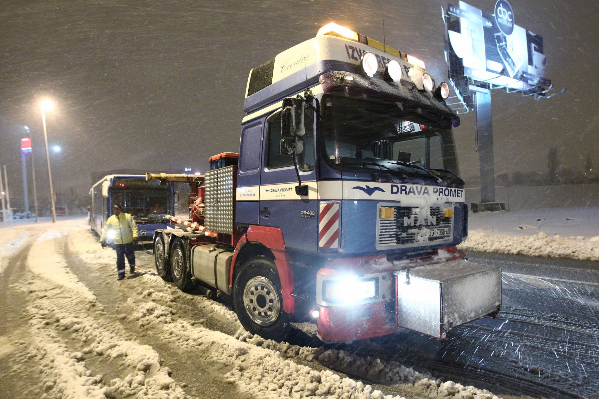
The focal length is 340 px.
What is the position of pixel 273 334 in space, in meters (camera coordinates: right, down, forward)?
(-0.30, 1.56, 3.90)

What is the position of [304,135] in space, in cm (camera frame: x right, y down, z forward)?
(6, -67, 354)

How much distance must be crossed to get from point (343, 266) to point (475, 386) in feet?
5.06

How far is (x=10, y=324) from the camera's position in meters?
4.73

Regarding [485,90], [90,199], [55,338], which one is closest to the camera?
[55,338]

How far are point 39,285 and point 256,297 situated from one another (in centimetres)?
555

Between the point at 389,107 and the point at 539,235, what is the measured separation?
10374mm

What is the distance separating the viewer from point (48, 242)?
15352 mm

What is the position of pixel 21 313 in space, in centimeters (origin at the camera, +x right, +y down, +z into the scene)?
(-428, 176, 518)

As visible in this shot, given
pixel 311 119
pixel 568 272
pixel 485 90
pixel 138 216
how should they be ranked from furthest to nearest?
1. pixel 485 90
2. pixel 138 216
3. pixel 568 272
4. pixel 311 119

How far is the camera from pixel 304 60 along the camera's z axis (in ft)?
12.4

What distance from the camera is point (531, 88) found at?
3256 centimetres

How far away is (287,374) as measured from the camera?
3137mm

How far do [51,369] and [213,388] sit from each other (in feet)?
5.79

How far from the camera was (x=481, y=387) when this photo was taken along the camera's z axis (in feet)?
9.75

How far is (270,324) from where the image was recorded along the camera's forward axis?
3.93 metres

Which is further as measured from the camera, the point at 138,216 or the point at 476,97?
the point at 476,97

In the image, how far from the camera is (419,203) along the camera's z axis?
12.2ft

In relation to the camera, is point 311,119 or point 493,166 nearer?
point 311,119

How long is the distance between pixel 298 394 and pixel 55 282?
6643 mm

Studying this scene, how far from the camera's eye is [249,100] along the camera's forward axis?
484 cm

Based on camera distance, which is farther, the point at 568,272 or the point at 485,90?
the point at 485,90

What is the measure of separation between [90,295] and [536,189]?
59.3 metres
